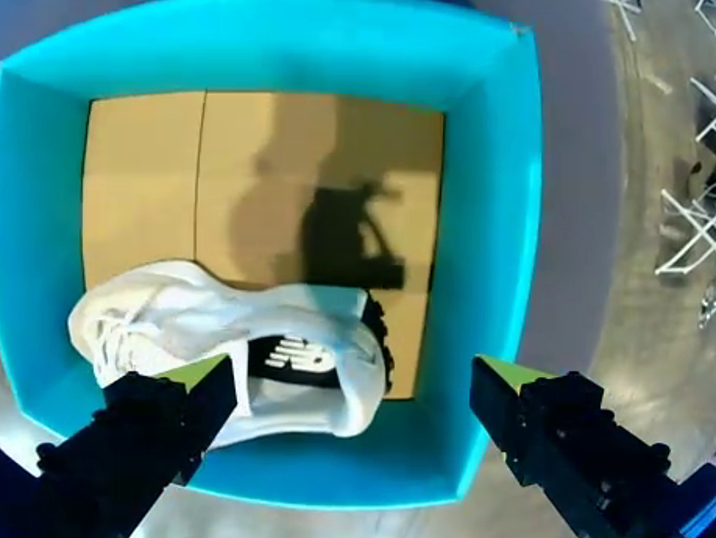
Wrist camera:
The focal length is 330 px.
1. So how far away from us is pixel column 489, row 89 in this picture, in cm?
roughly 16.9 cm
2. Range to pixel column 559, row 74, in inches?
roughly 10.1 in
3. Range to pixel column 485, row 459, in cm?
roughly 35.1 cm
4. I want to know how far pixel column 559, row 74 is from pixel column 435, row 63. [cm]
roughly 20.1 cm
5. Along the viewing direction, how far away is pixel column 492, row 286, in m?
roughly 0.174 m
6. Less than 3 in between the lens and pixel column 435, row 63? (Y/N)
N
